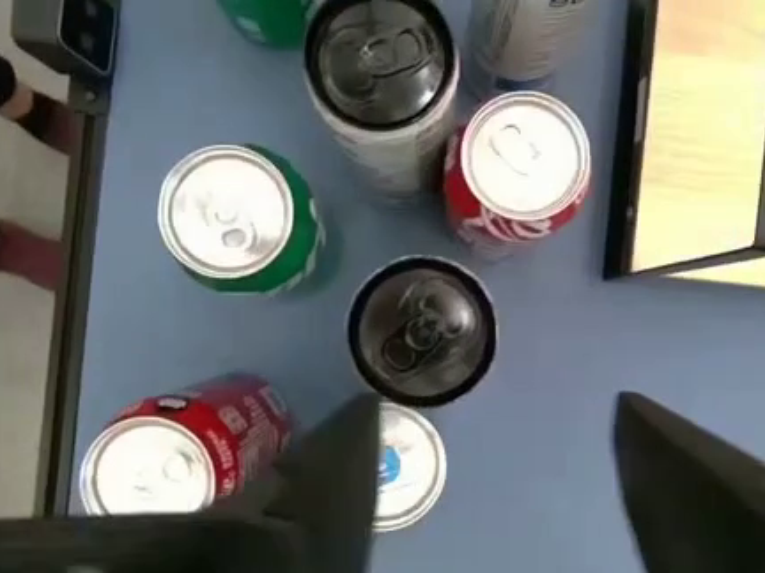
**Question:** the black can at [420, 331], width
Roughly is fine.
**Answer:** roughly 5cm

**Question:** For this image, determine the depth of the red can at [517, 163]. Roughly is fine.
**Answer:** roughly 24cm

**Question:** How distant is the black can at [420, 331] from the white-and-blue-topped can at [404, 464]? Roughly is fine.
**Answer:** roughly 5cm

